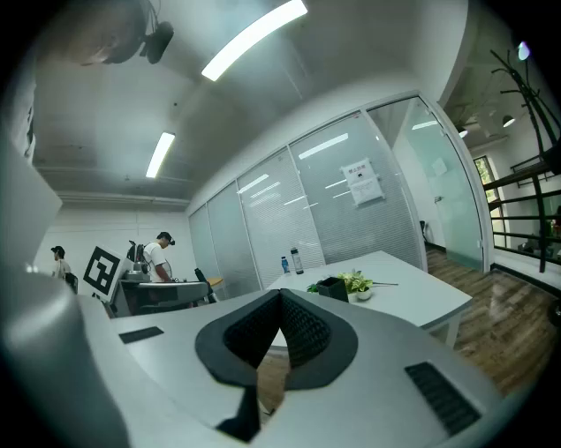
Relative to the camera, pixel column 305, row 247 sits at a depth of 1.68 meters.
The camera is separated from pixel column 364, row 242 by 1.33 meters.
Between pixel column 311, row 101 and pixel column 353, row 279, the object deeper in the scene is pixel column 311, row 101.
The estimated depth of pixel column 292, row 266 from the camera is 1.78 meters.
